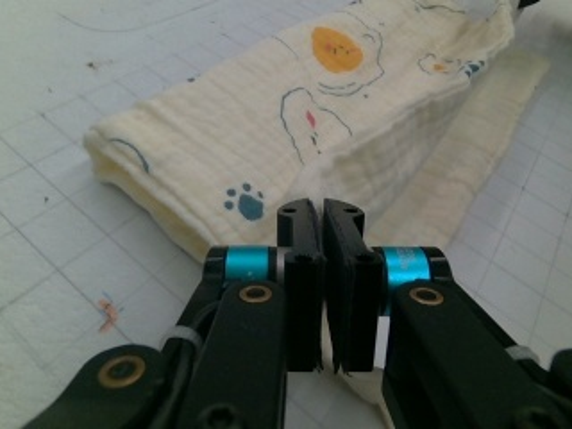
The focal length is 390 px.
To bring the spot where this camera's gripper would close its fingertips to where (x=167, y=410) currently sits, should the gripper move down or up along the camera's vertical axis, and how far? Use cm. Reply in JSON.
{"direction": "down", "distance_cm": 1.9}

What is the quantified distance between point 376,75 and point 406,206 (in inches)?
3.53

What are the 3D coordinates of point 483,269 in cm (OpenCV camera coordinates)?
(8.4, 2.3, 16.6)

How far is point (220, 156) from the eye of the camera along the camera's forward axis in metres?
0.16

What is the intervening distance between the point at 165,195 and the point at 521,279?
149 millimetres

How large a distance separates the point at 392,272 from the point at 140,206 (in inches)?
4.17

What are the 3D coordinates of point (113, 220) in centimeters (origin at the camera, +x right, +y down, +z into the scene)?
(-6.5, 0.2, 14.4)

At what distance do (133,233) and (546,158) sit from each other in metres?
0.23

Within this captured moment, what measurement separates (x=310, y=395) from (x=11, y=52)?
212 millimetres

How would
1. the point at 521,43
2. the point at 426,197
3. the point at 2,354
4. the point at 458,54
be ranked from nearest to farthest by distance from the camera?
1. the point at 2,354
2. the point at 426,197
3. the point at 458,54
4. the point at 521,43

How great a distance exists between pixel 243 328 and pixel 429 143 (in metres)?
0.17

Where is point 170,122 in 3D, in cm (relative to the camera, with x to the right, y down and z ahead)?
(-4.7, -3.7, 15.7)

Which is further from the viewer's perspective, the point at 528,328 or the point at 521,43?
the point at 521,43

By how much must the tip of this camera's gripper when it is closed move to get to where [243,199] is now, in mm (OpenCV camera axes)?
(-23, -13, 33)

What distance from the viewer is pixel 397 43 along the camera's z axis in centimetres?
24.9

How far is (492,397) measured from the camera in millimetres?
48

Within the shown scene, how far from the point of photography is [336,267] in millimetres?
84

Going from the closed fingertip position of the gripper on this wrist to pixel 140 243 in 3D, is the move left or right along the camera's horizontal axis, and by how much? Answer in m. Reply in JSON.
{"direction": "left", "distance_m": 0.061}

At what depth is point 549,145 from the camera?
9.23 inches

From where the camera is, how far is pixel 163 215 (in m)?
0.13

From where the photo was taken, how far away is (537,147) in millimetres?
230

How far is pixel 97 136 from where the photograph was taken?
135 mm

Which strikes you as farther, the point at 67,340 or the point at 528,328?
the point at 528,328

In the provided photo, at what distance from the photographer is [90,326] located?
119 mm

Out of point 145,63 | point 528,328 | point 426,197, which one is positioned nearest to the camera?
point 528,328

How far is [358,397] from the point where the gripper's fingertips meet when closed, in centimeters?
5.2

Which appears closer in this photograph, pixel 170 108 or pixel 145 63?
pixel 170 108
